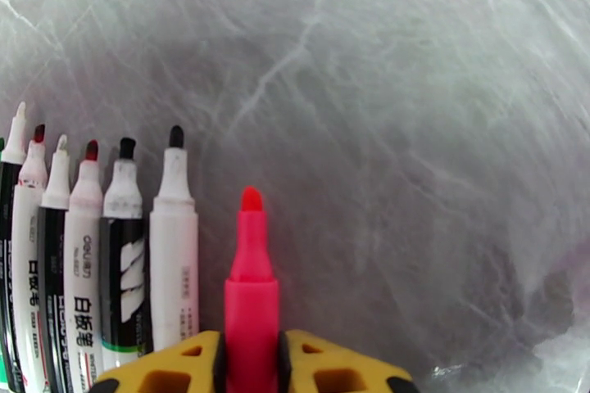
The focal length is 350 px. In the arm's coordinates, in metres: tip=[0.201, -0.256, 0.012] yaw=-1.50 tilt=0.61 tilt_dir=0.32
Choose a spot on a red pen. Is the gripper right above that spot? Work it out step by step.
Red pen: pixel (251, 285)
Where the gripper would land: (263, 343)
Offset right in the picture: about -0.002 m
Offset up in the picture: about 0.019 m
Picture right, in the arm's axes = (cos(yaw), sin(yaw)) = (cos(-1.50), sin(-1.50)) = (0.071, -0.997)
Picture up, in the arm's axes = (-sin(yaw), cos(yaw)) = (0.997, 0.071)
Move = offset right * picture right + offset up * picture up = -0.002 * (0.071, -0.997) + 0.019 * (0.997, 0.071) = (0.019, 0.003) m
New position = tip + move = (0.201, -0.256) + (0.019, 0.003) = (0.220, -0.253) m
Distance to move = sqrt(0.019^2 + 0.003^2) = 0.019 m
Lined up (within 0.02 m)? 0.019 < 0.02, so yes
